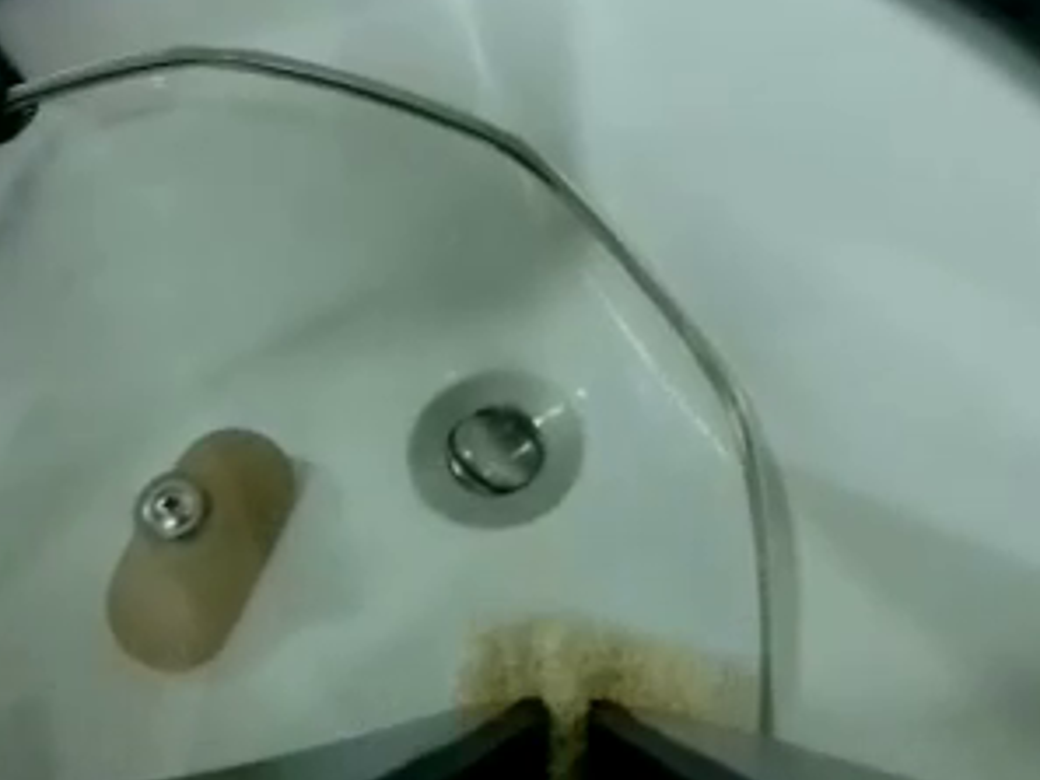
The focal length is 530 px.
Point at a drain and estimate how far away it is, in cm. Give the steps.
Pixel: (488, 452)
Edges: (407, 449), (583, 449)
Apparent size = 583 - 407 = 176 px
True size ≈ 6.0 cm
Distance from the camera = focal length × true size / apparent size = 530 × 6.0 / 176 = 18.1 cm
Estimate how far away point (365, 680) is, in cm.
14.0
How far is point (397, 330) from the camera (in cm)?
18.8
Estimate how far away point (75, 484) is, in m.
0.128
